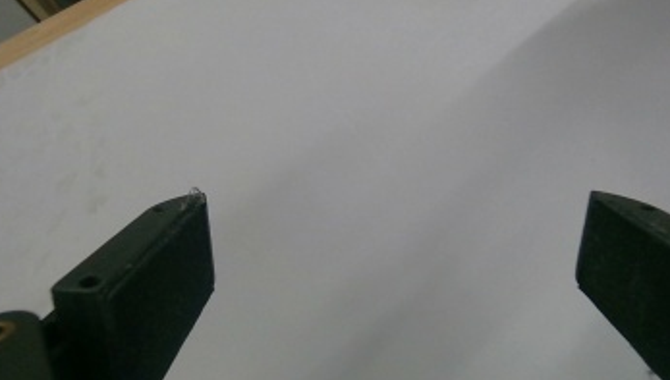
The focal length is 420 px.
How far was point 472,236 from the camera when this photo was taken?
0.17m

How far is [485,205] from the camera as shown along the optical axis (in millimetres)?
182

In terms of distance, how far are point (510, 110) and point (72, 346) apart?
20.3 cm

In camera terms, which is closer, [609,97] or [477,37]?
[609,97]

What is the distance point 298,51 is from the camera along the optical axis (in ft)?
0.87

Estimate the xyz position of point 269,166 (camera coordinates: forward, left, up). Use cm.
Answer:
(21.9, 3.4, 1.2)

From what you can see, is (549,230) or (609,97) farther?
(609,97)

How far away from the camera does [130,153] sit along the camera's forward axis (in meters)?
0.25

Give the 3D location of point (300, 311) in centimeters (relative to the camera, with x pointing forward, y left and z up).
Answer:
(17.4, 1.4, -5.0)

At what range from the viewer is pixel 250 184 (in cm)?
21.6

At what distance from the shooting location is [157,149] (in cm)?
24.3

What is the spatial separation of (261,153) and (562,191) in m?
0.15

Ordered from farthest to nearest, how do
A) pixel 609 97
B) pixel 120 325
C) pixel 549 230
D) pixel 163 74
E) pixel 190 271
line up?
pixel 163 74
pixel 609 97
pixel 549 230
pixel 190 271
pixel 120 325

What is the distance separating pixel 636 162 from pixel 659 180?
11mm

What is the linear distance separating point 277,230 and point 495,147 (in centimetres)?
11.1

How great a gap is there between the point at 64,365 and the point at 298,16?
266 mm

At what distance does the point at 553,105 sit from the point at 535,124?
0.052ft

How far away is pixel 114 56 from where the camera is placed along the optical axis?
30.1 centimetres

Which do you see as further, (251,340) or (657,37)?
(657,37)

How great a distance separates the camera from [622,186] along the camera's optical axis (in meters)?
0.17

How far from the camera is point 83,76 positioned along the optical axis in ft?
0.97

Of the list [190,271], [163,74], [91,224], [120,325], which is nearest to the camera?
[120,325]

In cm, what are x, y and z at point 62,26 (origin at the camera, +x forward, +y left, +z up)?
(37.9, 24.4, 14.8)
